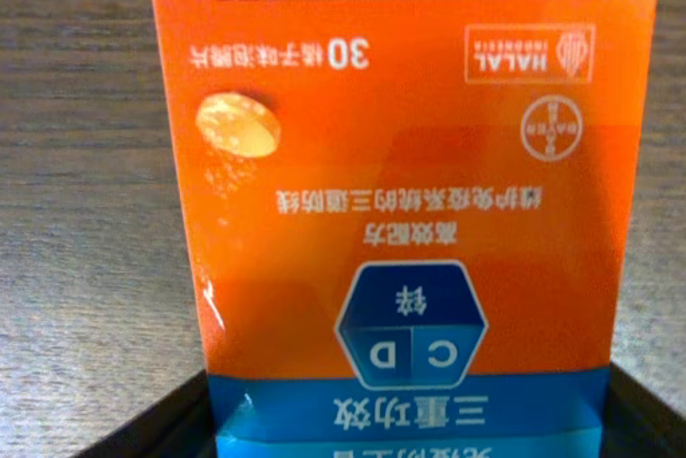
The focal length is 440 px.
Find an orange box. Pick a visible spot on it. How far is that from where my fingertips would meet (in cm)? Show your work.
Where the fingertips would meet: at (389, 374), depth ≈ 9.5 cm
Orange box: at (404, 108), depth ≈ 6.0 cm
Ahead = object depth - fingertip depth = 6.0 - 9.5 = -3.5 cm
Right of the fingertips ≈ 0.2 cm
Down from the fingertips ≈ -5.0 cm
Straight-line distance = √(ahead² + right² + down²) = √((-3.5)² + 0.2² + (-5.0)²) = 6.1 cm
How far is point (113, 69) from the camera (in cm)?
10.0
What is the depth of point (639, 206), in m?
0.109
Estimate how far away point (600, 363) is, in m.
0.069
